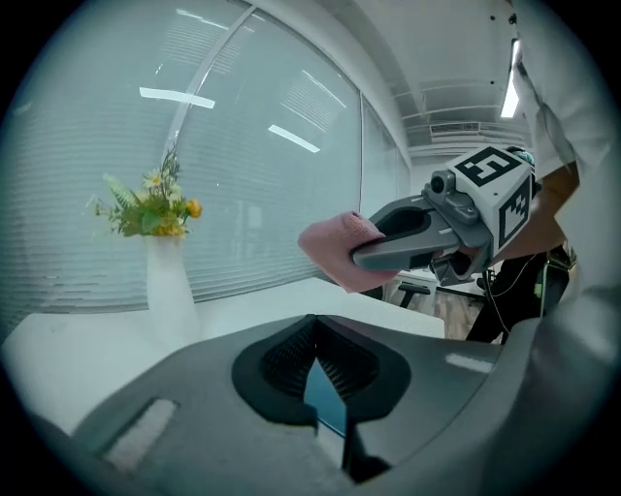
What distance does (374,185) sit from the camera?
120.0 centimetres

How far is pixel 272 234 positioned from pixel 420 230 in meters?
0.557

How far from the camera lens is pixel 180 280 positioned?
0.701ft

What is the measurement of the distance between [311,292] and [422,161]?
339.2 centimetres

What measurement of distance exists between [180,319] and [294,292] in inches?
16.91

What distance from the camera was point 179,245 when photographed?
202mm

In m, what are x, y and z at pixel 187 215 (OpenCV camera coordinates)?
(-0.239, -0.061, 0.233)

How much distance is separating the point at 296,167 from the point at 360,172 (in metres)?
0.620

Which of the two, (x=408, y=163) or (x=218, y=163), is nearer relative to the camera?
(x=218, y=163)

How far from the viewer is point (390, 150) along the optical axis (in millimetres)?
1468

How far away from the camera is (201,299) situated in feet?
1.412

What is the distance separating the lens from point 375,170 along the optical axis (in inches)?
46.86

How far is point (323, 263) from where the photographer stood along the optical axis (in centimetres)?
15.5

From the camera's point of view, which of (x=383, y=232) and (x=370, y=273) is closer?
(x=370, y=273)

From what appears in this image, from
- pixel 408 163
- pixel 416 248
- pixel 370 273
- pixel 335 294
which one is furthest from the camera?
pixel 408 163

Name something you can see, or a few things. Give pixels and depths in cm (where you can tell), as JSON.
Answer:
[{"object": "notebook", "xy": [325, 406]}, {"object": "cloth", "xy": [340, 247], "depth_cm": 13.9}]

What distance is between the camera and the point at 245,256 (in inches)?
21.16

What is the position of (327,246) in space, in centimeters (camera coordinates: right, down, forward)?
(1.7, 0.0, 14.4)
